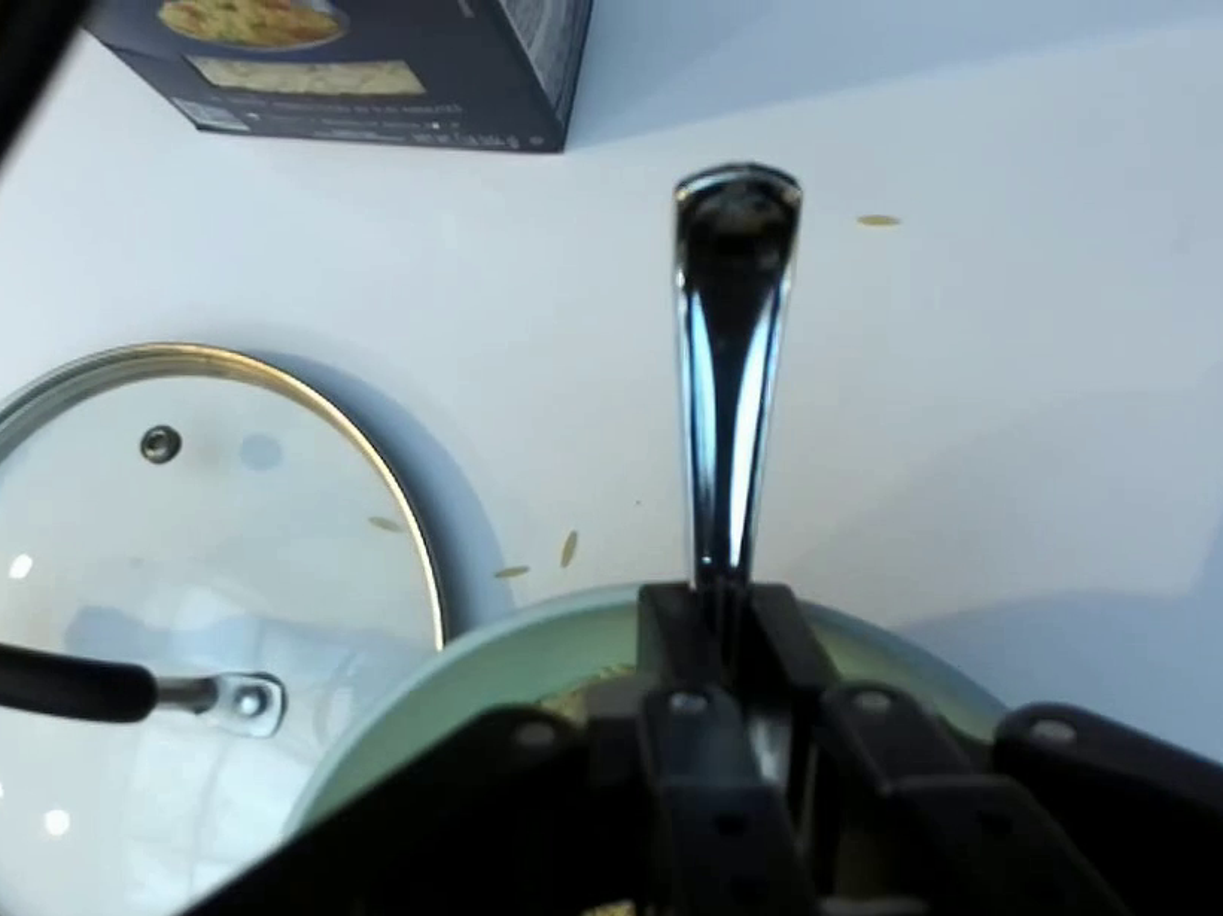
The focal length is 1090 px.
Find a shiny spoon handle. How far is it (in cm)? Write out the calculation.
Location: (738, 349)
Edge pixels: (737, 164), (737, 578)
Apparent size = 578 − 164 = 414 px
Actual size ≈ 5.9 cm
Distance from the camera = focal length × actual size ÷ apparent size = 1090 × 5.9 ÷ 414 = 15.5 cm
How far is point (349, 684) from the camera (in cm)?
27.0
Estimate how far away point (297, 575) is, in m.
0.278
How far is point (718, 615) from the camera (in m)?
0.164
